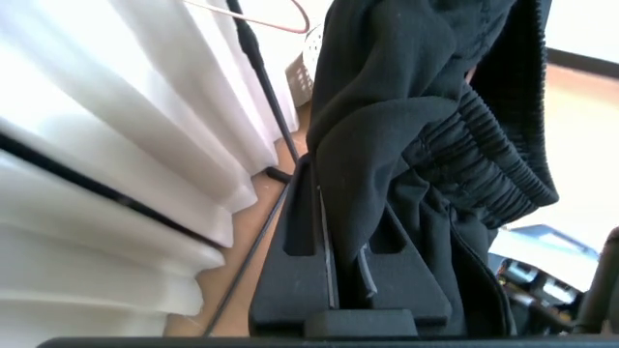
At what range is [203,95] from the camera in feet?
2.730

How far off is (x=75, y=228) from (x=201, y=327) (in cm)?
70.4

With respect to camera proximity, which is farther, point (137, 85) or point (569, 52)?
point (569, 52)

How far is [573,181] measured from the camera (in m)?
1.127

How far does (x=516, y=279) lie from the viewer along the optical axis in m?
0.869

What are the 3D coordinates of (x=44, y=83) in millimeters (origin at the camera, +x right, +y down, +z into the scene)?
(-406, -142, 484)

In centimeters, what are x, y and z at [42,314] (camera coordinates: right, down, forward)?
(-53.7, 28.3, 63.6)

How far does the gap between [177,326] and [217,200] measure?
19.96 inches

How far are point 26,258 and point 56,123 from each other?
26.6 cm

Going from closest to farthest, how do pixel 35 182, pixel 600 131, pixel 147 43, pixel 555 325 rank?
pixel 35 182 → pixel 147 43 → pixel 555 325 → pixel 600 131

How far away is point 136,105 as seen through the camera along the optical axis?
24.74 inches

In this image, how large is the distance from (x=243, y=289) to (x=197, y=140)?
64.0cm

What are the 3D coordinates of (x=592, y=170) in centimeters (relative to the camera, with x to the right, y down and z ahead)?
(102.9, -1.7, 113.0)

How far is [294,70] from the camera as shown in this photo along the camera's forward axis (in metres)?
1.237

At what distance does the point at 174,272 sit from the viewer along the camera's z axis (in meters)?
1.031

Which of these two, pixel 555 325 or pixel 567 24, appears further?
pixel 567 24

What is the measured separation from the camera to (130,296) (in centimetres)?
83.4

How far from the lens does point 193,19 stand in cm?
66.1

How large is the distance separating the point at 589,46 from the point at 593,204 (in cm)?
62.7

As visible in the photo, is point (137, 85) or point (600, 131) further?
point (600, 131)

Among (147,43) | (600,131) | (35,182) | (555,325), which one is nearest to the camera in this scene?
(35,182)

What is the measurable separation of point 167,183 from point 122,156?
182mm

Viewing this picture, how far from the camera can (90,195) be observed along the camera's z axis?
0.607m
